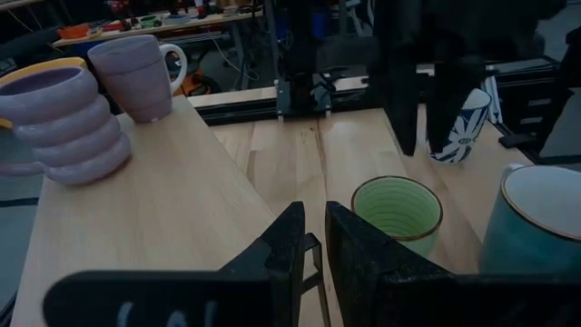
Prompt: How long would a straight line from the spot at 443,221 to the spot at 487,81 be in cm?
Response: distance from the spot at 443,221 to the spot at 487,81 is roughly 36.7 cm

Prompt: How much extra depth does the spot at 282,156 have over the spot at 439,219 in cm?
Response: The spot at 282,156 is farther from the camera than the spot at 439,219 by 29.1 cm.

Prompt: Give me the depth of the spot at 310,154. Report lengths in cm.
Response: The spot at 310,154 lies at roughly 55.7 cm from the camera.

